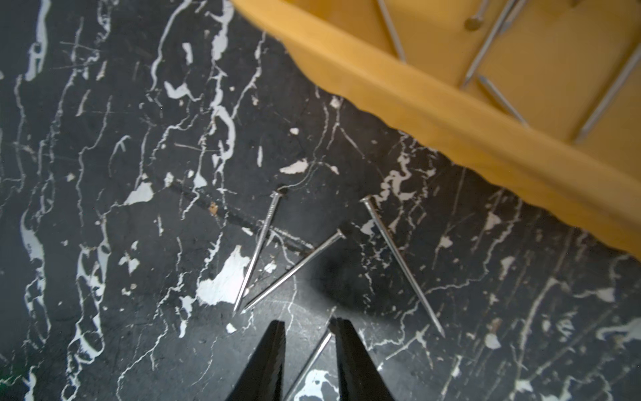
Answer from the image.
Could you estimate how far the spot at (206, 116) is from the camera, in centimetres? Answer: approx. 12.9 centimetres
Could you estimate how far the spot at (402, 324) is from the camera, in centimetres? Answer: approx. 11.5 centimetres
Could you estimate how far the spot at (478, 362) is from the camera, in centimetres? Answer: approx. 10.9 centimetres
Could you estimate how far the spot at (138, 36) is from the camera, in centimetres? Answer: approx. 13.4 centimetres
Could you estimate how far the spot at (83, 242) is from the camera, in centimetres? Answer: approx. 15.2 centimetres
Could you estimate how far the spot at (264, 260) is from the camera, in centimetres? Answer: approx. 12.8 centimetres
